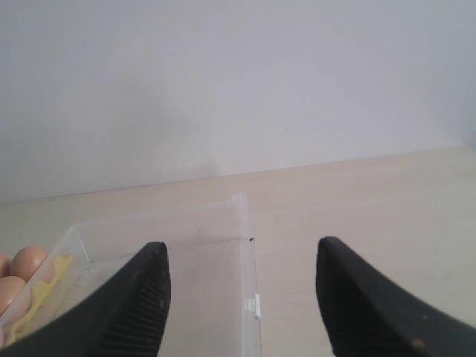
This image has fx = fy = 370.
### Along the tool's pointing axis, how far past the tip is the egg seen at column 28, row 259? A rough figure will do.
about 10 in

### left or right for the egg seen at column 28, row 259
left

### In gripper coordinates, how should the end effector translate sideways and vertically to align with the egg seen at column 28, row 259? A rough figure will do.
left by 9 in; down by 7 in

